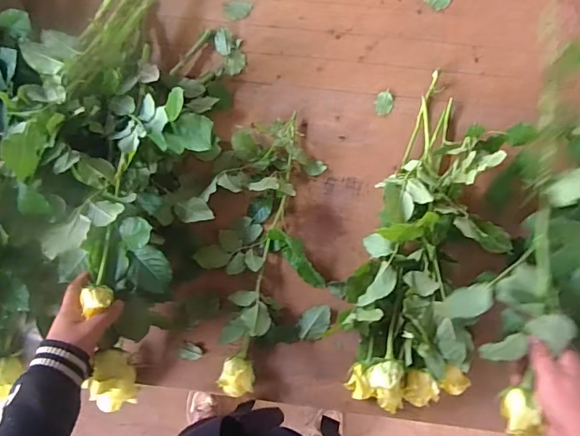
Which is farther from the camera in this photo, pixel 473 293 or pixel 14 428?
pixel 473 293

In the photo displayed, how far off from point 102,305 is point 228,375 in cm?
17.4

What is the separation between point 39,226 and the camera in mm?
570

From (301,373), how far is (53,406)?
295 millimetres

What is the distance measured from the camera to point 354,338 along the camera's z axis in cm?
59.0

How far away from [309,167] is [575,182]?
327 millimetres

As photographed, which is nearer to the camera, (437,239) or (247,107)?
(437,239)

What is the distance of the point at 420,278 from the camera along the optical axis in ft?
1.858

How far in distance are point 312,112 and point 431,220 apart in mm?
257

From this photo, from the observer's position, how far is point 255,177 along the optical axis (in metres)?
0.644

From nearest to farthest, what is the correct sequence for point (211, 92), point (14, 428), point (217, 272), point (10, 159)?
1. point (14, 428)
2. point (10, 159)
3. point (217, 272)
4. point (211, 92)

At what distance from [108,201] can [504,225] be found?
20.42 inches

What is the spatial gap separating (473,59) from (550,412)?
0.518m

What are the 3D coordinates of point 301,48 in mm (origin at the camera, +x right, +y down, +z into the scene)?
(17, -262, 720)

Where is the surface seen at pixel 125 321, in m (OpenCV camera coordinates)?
(-0.191, 0.120, 0.515)

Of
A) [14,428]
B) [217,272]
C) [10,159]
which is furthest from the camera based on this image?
[217,272]

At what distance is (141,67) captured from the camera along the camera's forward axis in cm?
64.0

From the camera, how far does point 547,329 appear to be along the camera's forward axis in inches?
17.94

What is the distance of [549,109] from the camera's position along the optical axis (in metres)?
0.591

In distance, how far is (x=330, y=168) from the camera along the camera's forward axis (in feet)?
2.168

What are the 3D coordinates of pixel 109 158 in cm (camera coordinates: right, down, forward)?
(-23.8, -7.7, 59.4)

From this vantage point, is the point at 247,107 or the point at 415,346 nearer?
the point at 415,346

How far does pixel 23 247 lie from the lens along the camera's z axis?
569 millimetres
